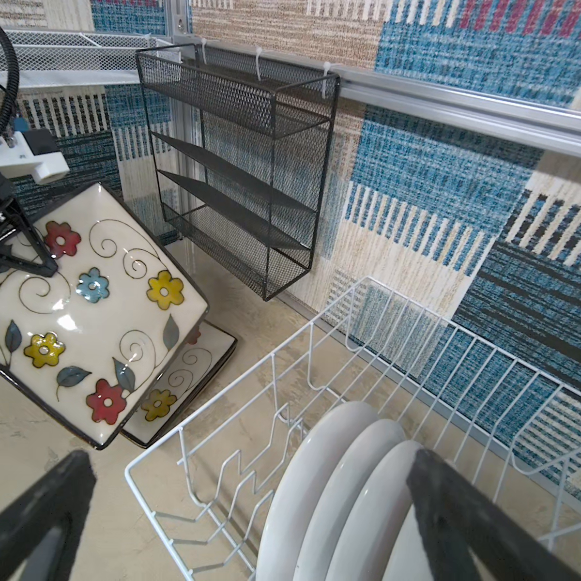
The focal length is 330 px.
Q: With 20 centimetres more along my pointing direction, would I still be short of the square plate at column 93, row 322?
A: yes
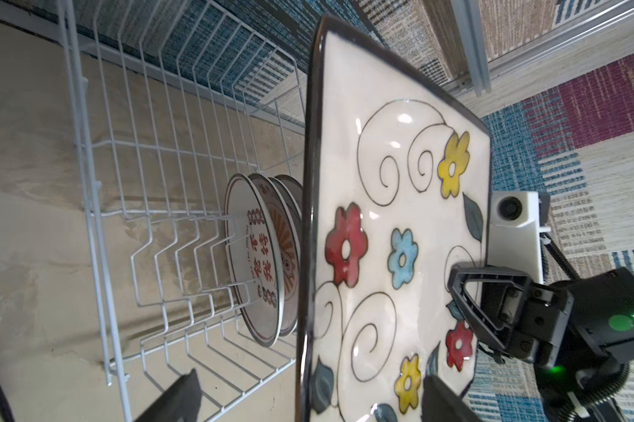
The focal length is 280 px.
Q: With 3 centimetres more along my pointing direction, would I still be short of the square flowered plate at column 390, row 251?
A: yes
